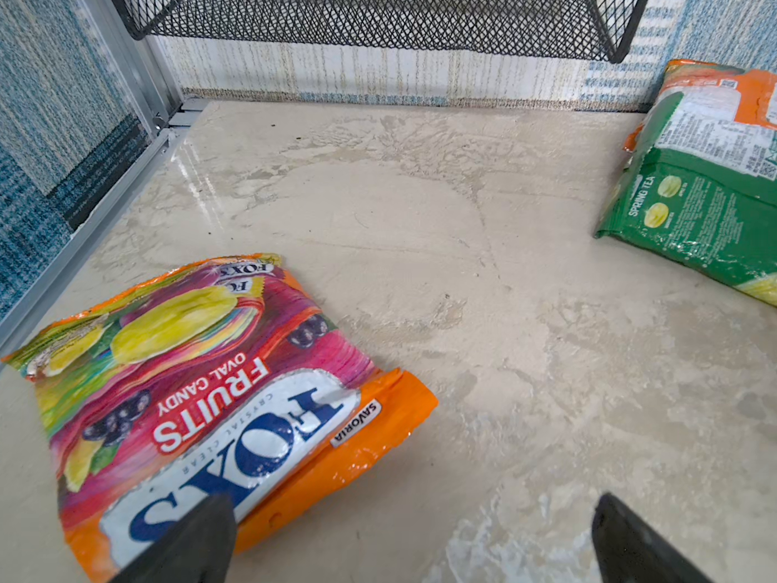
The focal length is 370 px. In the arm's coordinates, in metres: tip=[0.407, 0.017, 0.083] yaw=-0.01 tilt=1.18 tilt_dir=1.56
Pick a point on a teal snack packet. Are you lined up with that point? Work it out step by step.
Teal snack packet: pixel (758, 205)
Where the gripper would land if lowered straight down: (405, 564)
Offset right in the image ≈ 0.219 m
Offset up in the image ≈ 0.168 m
Image right, in the arm's axes = (cos(yaw), sin(yaw)) = (cos(-0.01), sin(-0.01)) = (1.000, -0.010)
Image up, in the arm's axes = (-sin(yaw), cos(yaw)) = (0.010, 1.000)
Move = offset right × image right + offset up × image up = 0.219 × (1.000, -0.010) + 0.168 × (0.010, 1.000) = (0.221, 0.166) m
Target = tip + move = (0.407, 0.017) + (0.221, 0.166) = (0.628, 0.183) m
Length of the move = √(0.221² + 0.166²) = 0.276 m
Lined up (within 0.02 m)? 0.276 ≥ 0.02, so no
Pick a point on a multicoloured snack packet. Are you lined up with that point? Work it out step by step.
Multicoloured snack packet: pixel (202, 386)
Where the gripper would land if lowered straight down: (405, 564)
Offset right in the image ≈ -0.083 m
Offset up in the image ≈ 0.053 m
Image right, in the arm's axes = (cos(yaw), sin(yaw)) = (cos(-0.01), sin(-0.01)) = (1.000, -0.010)
Image up, in the arm's axes = (-sin(yaw), cos(yaw)) = (0.010, 1.000)
Move = offset right × image right + offset up × image up = -0.083 × (1.000, -0.010) + 0.053 × (0.010, 1.000) = (-0.082, 0.054) m
Target = tip + move = (0.407, 0.017) + (-0.082, 0.054) = (0.325, 0.071) m
Length of the move = √((-0.082)² + 0.054²) = 0.098 m
Lined up (within 0.02 m)? 0.098 ≥ 0.02, so no
